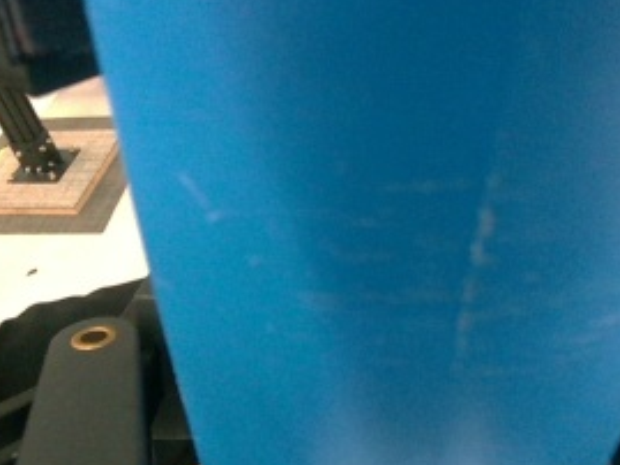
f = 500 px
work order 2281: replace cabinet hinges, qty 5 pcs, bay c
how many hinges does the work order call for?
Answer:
it calls for 5 pieces.
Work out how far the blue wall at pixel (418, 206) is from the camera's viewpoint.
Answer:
0.039 meters
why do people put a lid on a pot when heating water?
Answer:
it keeps the heat in so the water boils faster.
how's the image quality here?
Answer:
soft, grainy and a bit blurry
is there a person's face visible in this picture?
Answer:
no, there's no face anywhere in view.
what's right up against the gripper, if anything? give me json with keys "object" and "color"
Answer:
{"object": "smooth scuffed surface, exact item unclear", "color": "blue"}
